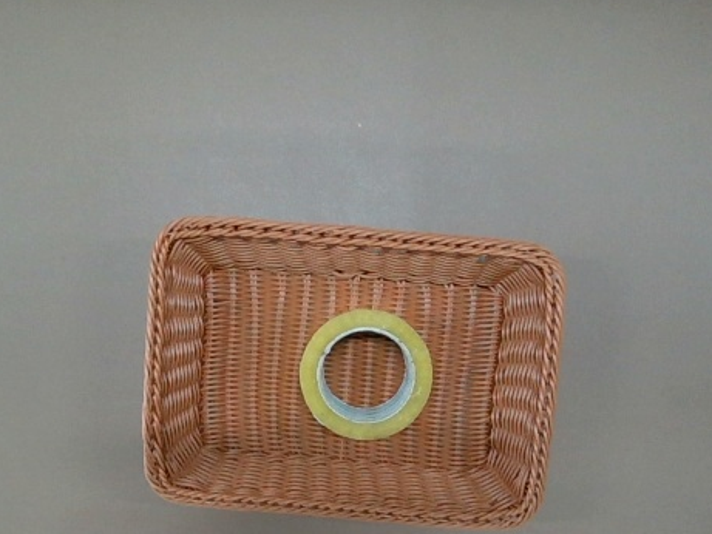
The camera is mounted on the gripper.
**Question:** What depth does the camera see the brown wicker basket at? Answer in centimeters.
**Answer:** 55.4 centimetres

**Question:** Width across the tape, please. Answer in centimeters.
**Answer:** 11.1 centimetres

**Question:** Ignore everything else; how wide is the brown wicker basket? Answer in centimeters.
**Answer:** 24.1 centimetres

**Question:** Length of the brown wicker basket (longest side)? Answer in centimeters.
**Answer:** 34.1 centimetres

